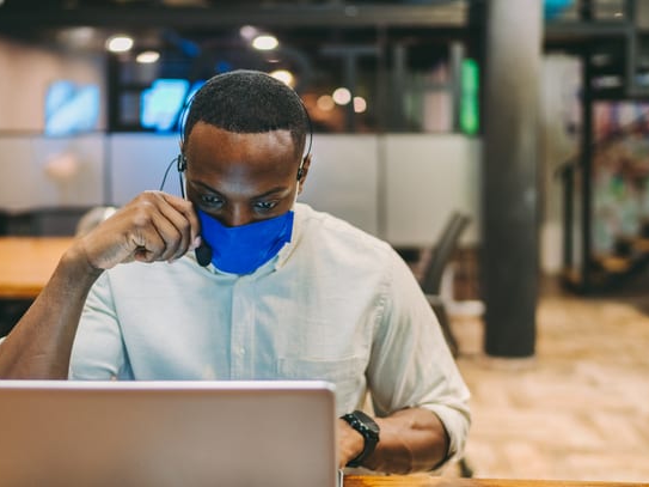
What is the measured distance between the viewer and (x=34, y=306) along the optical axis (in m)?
1.22

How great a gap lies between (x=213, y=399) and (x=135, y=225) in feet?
1.32

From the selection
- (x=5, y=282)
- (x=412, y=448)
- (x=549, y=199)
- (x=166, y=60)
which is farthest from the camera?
(x=549, y=199)

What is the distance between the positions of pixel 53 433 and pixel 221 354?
521 mm

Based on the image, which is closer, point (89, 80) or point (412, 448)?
point (412, 448)

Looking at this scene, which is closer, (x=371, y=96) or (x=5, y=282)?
(x=5, y=282)

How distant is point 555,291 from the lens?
9.01m

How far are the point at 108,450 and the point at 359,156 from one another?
201 inches

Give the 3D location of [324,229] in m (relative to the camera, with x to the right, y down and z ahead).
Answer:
(0.00, -0.03, 1.44)

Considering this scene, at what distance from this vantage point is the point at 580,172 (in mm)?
10422

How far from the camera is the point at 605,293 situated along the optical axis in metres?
8.81

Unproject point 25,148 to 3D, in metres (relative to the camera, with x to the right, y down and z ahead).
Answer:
(-2.15, -0.68, 5.86)

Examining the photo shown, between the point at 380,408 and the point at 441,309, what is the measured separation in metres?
2.26

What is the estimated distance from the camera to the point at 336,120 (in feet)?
20.0

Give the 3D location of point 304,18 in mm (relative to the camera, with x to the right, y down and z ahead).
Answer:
(-143, -1573, 5769)

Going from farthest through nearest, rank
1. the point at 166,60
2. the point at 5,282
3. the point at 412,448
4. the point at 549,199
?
the point at 549,199, the point at 166,60, the point at 5,282, the point at 412,448

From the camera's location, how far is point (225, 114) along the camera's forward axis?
120 cm

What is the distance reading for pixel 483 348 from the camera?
220 inches

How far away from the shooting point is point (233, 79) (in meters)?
1.25

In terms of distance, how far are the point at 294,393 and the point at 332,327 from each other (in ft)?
1.80

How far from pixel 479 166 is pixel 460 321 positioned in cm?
151

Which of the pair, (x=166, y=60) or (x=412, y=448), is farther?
(x=166, y=60)

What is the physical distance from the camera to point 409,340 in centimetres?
143
